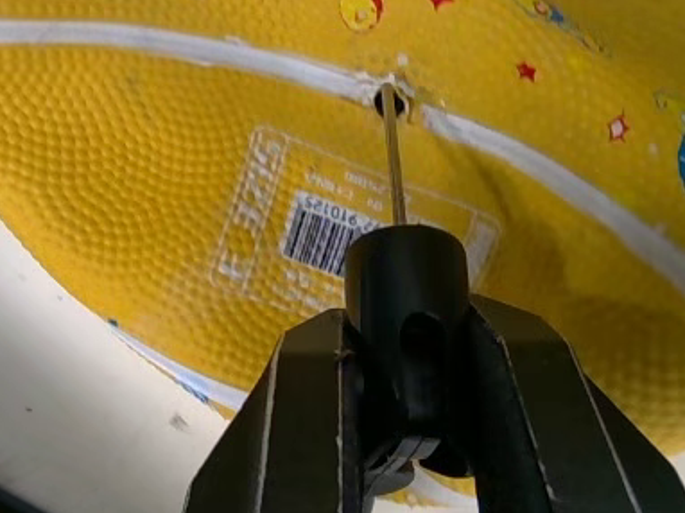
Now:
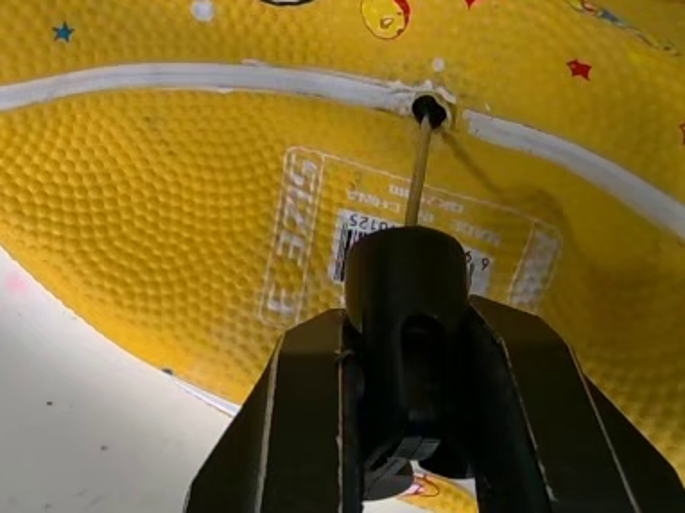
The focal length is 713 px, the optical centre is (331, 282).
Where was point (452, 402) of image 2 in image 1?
on the gripper
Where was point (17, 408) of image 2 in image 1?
out of view
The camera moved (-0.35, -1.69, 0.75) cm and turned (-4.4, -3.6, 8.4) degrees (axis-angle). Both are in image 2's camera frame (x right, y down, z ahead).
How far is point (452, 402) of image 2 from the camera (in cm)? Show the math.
Same point in image 1: it moves with the camera, so can't triangulate
Estimated depth ≈ 8.8 cm
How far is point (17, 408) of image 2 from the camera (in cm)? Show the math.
Same point in image 1: out of view, so can't triangulate
Estimated depth ≈ 22.5 cm
